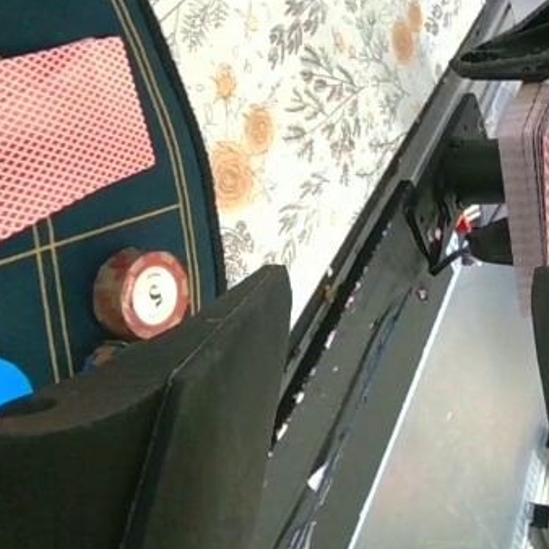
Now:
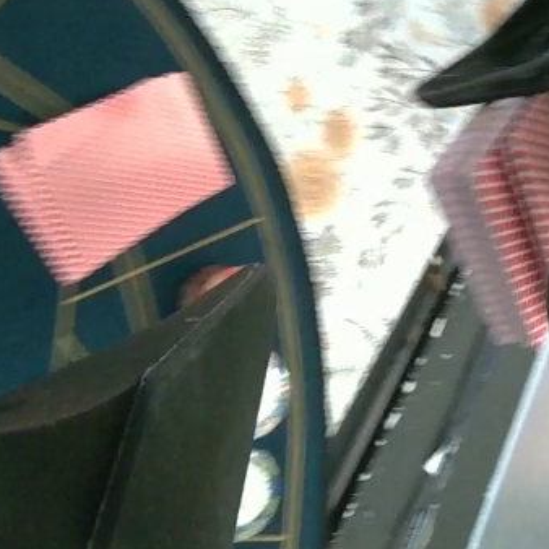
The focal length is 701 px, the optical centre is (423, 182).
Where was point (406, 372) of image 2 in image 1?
[296, 383]
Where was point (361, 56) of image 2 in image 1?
[286, 55]
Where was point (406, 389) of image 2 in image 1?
[298, 399]
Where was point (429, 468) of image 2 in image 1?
[312, 483]
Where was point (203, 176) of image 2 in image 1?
[130, 151]
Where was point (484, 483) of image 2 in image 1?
[361, 501]
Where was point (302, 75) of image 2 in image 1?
[232, 64]
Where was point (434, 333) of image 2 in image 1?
[326, 345]
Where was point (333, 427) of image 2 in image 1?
hidden
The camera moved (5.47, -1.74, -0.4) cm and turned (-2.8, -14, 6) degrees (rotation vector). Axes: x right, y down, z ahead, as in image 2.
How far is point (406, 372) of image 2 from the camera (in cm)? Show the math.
Same point in image 1: (296, 383)
Lens distortion: small
With the camera's turn undone = (296, 383) rotated by (2.8, 14, -6) degrees = (488, 347)
Shift in x = 488 - 406 = 82 px
Pixels from centre = 488 - 423 = 65 px
Depth = (focal length * move right - pixels from centre * move ahead) / shift = (701 * 5.47 - 65 * (-0.4)) / 82 = (3834.47 - (-26)) / 82 = 3860.47 / 82 = 47.1 cm
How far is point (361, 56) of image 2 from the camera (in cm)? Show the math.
Same point in image 1: (286, 55)
Lens distortion: small
With the camera's turn undone = (286, 55) rotated by (2.8, 14, -6) degrees = (444, 28)
Shift in x = 444 - 361 = 83 px
Pixels from centre = 444 - 423 = 21 px
Depth = (focal length * move right - pixels from centre * move ahead) / shift = (701 * 5.47 - 21 * (-0.4)) / 83 = (3834.47 - (-8.4)) / 83 = 3842.87 / 83 = 46.3 cm
